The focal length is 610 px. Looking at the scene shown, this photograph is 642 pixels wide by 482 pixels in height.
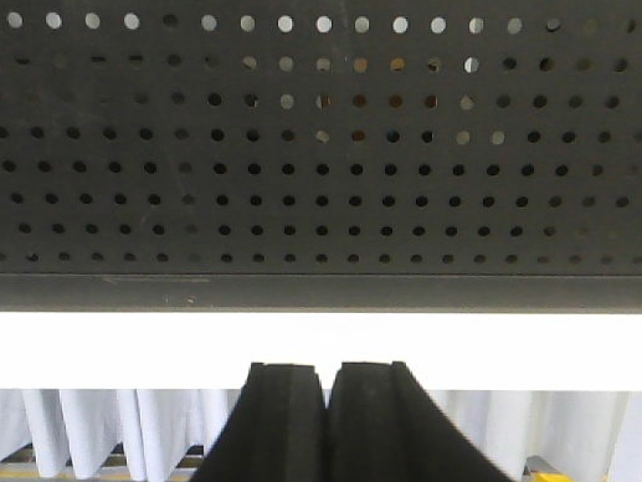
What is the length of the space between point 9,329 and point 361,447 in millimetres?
283

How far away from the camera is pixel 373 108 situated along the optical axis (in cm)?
27.5

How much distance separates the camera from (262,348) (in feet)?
1.036

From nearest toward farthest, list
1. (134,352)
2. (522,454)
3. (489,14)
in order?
(489,14) → (134,352) → (522,454)

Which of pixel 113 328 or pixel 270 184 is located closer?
pixel 270 184

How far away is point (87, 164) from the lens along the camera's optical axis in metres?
0.287

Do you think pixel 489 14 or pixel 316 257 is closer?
pixel 489 14

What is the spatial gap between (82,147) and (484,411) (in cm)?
111.0

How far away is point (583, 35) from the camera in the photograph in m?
0.261

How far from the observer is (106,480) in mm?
1324

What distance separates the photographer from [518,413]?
121.6 cm

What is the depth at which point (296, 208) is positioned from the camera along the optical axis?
29.7 centimetres

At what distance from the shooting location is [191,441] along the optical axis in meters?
1.346

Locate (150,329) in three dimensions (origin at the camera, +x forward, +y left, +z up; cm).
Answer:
(32.0, 8.8, -4.6)

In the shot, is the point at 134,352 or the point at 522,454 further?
the point at 522,454

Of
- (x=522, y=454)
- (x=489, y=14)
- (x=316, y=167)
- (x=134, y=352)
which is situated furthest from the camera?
(x=522, y=454)

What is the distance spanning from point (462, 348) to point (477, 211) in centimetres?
7.3

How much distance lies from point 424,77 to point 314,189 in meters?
0.071

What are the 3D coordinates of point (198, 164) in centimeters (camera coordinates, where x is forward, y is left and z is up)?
(28.7, 5.7, 3.6)

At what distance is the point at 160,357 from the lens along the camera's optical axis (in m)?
0.313

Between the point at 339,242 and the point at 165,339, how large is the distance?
0.338 feet

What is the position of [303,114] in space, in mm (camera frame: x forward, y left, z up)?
(276, 8, 57)

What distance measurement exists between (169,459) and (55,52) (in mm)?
1176
